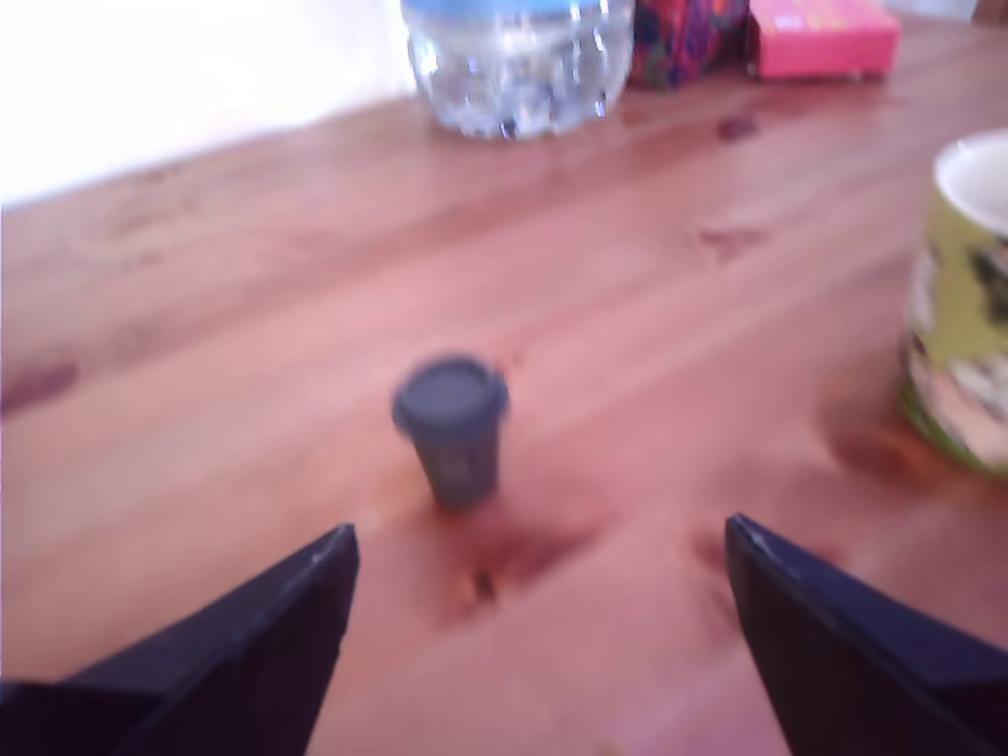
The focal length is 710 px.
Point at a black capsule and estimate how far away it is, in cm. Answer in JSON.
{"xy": [452, 426], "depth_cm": 20.2}
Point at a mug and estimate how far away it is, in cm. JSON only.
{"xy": [961, 306], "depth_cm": 20.5}
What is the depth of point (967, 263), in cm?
19.8
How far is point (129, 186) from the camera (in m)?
0.46
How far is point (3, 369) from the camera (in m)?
0.31
